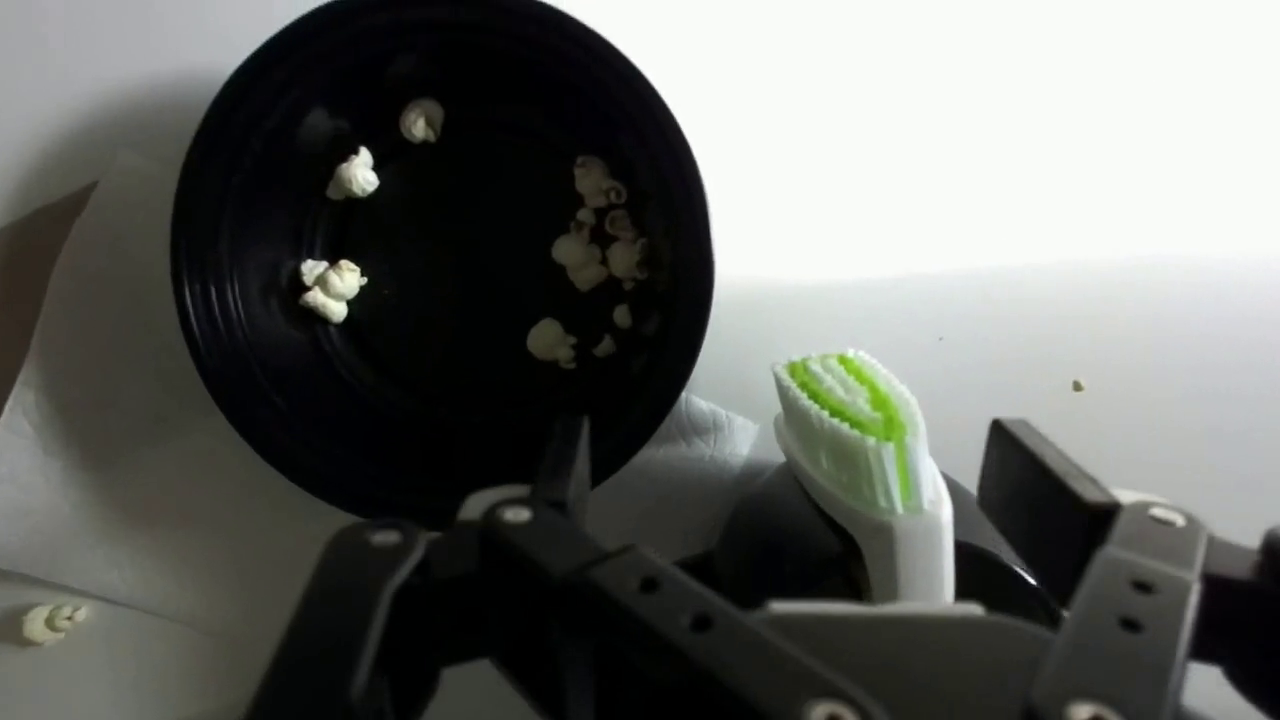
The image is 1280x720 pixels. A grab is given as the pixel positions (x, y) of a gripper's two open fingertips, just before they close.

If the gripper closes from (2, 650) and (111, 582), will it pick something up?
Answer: Yes

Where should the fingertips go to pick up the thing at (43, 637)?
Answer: [[20, 640], [97, 595]]

